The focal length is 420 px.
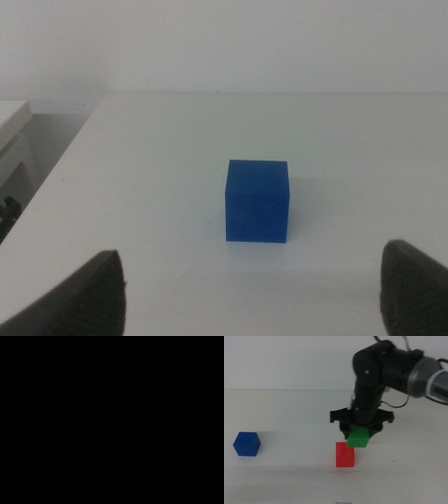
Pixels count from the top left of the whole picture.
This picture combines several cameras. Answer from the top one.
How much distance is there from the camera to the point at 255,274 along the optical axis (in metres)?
0.324

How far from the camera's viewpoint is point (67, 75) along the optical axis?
0.634 meters

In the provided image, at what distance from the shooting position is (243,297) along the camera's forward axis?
1.002 ft

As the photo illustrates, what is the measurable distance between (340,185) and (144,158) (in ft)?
0.703

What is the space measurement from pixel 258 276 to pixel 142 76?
40.1 centimetres

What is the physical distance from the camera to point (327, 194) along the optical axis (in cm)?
40.7

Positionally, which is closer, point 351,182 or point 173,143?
point 351,182

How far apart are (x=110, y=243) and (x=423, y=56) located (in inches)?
19.26

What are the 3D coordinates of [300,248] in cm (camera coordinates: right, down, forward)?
(6.4, 6.7, 34.6)

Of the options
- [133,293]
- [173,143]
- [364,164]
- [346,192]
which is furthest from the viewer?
[173,143]

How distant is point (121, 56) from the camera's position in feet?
2.013

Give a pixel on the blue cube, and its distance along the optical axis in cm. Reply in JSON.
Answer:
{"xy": [256, 200], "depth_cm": 32.6}

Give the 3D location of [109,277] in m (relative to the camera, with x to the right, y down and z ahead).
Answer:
(-0.028, 0.027, 0.107)

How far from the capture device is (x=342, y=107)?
0.575 metres

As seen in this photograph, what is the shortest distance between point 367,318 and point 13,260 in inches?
10.78

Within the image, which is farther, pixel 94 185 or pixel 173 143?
pixel 173 143

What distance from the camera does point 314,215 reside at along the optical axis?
1.252ft

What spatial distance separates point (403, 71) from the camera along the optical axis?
0.596m
